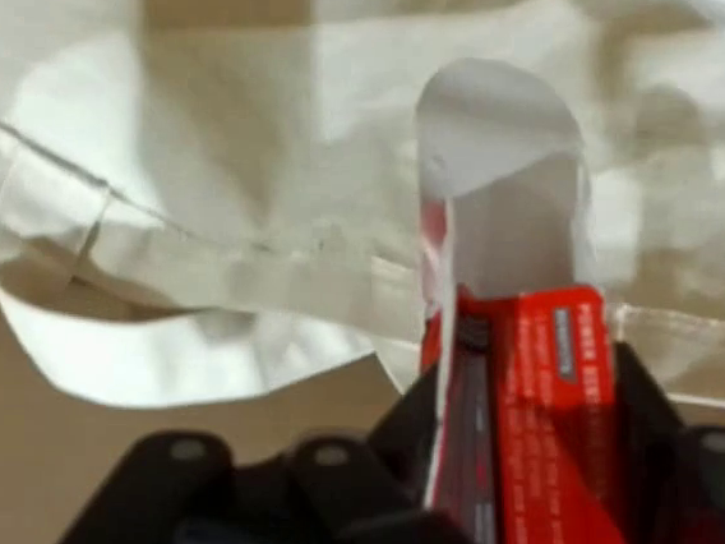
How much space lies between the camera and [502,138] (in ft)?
0.582

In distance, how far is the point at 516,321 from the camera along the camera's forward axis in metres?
0.157

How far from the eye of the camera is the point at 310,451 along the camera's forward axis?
120mm

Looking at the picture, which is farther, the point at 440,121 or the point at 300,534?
the point at 440,121

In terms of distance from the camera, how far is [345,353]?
317 mm

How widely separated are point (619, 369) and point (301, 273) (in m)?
0.163

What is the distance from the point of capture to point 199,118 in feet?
1.046

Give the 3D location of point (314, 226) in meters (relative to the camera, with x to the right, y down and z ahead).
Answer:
(-0.016, -0.015, 0.318)

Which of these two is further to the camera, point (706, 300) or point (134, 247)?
point (134, 247)

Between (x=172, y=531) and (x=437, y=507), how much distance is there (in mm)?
30

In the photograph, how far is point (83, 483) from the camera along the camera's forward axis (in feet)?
1.133

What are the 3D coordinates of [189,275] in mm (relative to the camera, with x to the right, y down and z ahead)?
(-57, 1, 307)

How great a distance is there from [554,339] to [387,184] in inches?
7.02

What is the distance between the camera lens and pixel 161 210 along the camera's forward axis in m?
0.312

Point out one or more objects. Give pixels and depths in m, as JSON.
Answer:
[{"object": "open bag", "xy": [83, 110], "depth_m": 0.299}, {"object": "box", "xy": [563, 428], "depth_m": 0.145}]

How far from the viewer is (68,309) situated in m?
0.277

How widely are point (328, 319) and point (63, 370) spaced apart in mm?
80

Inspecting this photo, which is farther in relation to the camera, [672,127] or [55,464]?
[55,464]
